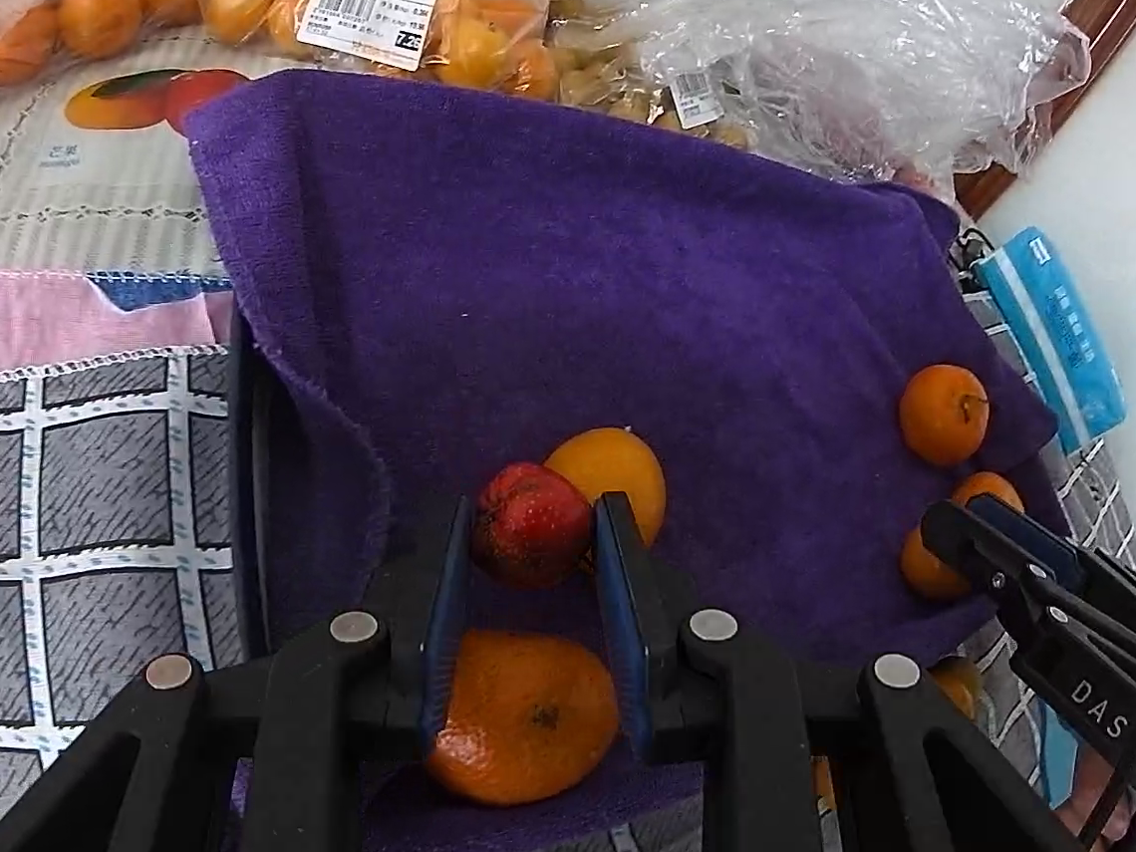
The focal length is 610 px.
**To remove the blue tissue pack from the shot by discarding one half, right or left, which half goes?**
right

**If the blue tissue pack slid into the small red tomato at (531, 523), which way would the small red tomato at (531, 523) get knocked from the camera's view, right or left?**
left

